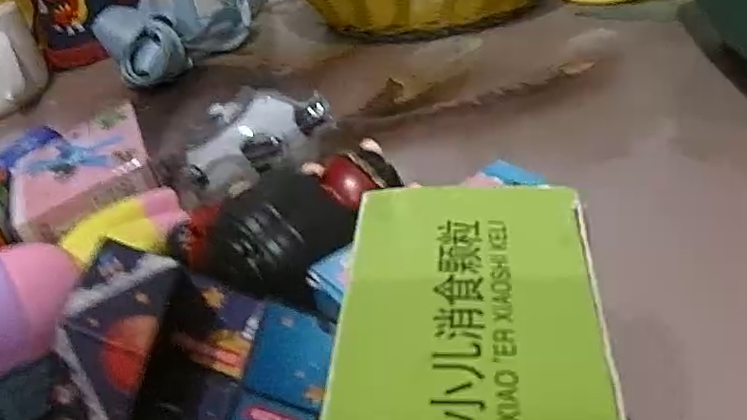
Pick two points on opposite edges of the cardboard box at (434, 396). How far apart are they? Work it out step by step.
True size: about 4.2 cm
Edge pixels: (327, 395), (619, 398)
Size in the image = sqrt((619 - 327)^2 + (398 - 395)^2) = 292 px
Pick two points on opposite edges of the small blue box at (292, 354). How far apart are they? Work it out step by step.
True size: about 2.5 cm
Edge pixels: (278, 401), (306, 314)
Size in the image = sqrt((306 - 278)^2 + (401 - 314)^2) = 91 px
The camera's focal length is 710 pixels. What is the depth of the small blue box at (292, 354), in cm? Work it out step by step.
Distance = focal length * true size / size in the image = 710 * 2.5 / 91 = 19.5 cm
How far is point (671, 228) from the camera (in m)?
0.270
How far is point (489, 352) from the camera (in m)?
0.107
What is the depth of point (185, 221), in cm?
23.4
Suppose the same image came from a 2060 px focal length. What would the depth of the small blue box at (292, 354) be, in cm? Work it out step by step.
Distance = focal length * true size / size in the image = 2060 * 2.5 / 91 = 56.6 cm
